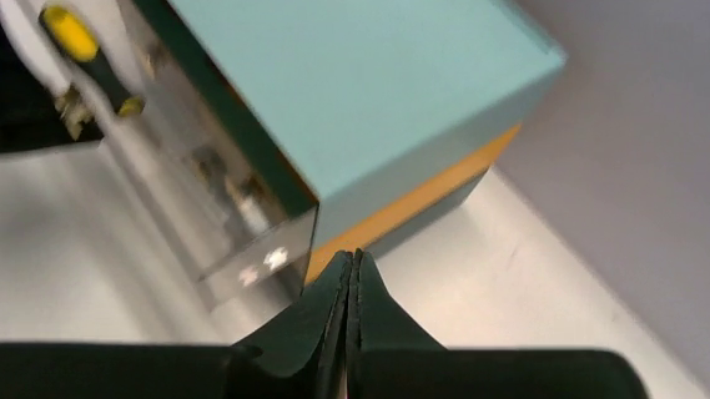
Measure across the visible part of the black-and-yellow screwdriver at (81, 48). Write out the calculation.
True span ≈ 10.6 cm
Edges: (47, 3), (131, 115)
Span in pixels = √((131 − 47)² + (115 − 3)²) = 140 px
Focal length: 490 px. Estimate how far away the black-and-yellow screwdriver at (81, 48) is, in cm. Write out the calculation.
Distance from the camera = focal length × true span ÷ span in pixels = 490 × 10.6 ÷ 140 = 37.1 cm
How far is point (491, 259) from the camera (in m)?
0.550
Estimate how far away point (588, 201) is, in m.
0.528
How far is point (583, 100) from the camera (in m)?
0.470
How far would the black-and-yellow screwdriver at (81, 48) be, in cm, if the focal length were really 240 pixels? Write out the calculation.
Distance from the camera = focal length × true span ÷ span in pixels = 240 × 10.6 ÷ 140 = 18.2 cm
